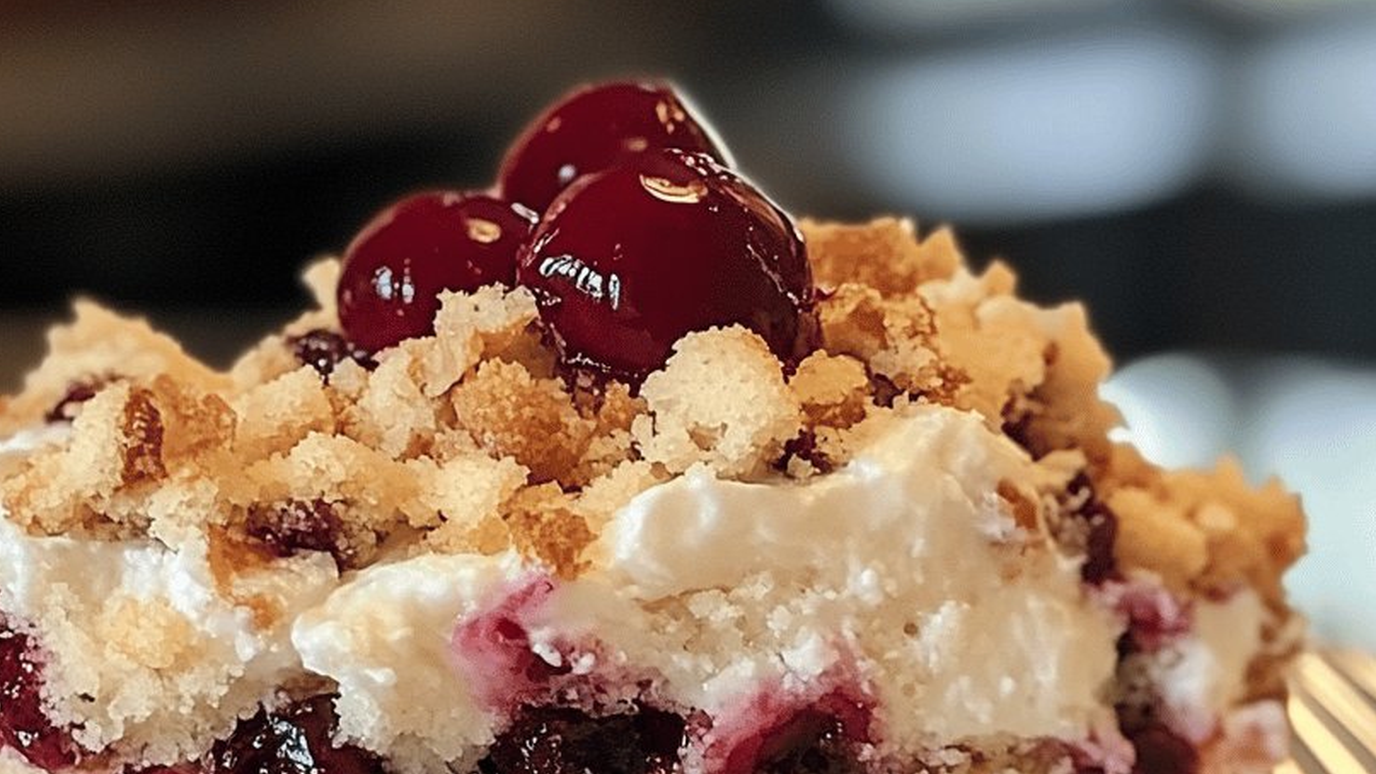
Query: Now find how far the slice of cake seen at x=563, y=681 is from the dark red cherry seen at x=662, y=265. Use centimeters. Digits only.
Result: 2.8
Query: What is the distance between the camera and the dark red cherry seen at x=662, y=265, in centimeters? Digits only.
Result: 21.6
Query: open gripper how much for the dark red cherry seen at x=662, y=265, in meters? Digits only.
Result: 0.019
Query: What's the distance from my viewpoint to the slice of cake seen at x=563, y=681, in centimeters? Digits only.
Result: 21.1
